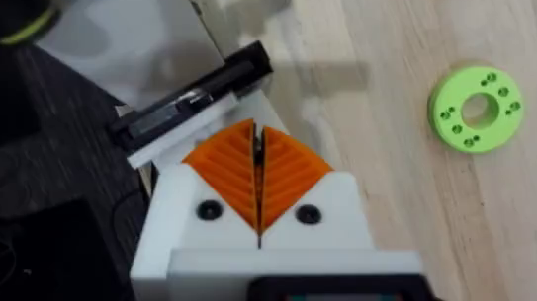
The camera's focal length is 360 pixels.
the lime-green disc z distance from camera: 367 mm
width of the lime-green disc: 89 mm
